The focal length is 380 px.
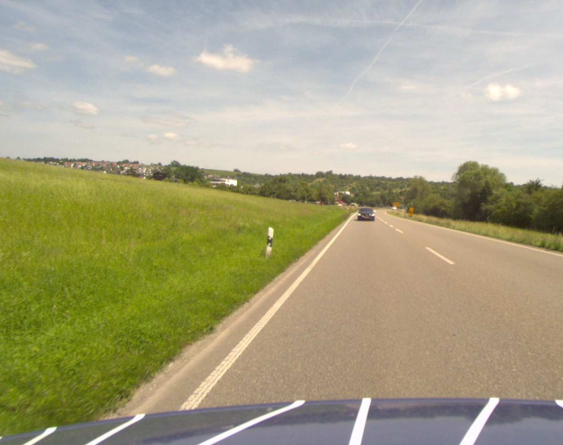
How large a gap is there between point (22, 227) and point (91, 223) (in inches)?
57.6

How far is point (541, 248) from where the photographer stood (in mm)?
11867

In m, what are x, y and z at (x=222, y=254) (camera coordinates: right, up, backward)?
(-1.58, -0.93, -12.04)

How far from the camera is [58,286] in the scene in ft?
22.7

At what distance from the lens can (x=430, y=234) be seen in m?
19.9

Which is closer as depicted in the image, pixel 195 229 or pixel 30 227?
pixel 30 227

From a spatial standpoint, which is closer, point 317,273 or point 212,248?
point 317,273

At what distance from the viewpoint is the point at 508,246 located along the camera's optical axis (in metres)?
13.5

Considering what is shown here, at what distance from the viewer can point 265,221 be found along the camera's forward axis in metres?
22.4

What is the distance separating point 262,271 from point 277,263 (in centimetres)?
123

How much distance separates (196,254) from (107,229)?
2699 millimetres

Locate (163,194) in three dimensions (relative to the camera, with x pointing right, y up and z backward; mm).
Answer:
(-6824, 1743, -25531)

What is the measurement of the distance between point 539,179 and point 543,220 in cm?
1414

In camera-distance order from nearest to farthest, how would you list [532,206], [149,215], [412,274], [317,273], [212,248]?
[412,274] < [317,273] < [212,248] < [149,215] < [532,206]

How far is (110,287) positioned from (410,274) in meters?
6.10

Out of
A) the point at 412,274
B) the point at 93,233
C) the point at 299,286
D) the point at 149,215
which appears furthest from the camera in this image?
the point at 149,215

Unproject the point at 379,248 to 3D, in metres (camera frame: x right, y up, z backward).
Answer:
(3.88, -1.00, -14.15)

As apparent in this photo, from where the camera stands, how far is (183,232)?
13.8 metres

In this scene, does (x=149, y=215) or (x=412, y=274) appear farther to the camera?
(x=149, y=215)

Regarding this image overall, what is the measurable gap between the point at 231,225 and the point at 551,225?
54030 mm

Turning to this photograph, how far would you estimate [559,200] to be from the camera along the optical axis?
47595 mm

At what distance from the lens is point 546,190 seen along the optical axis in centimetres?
5929

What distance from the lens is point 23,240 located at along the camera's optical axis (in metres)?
9.73
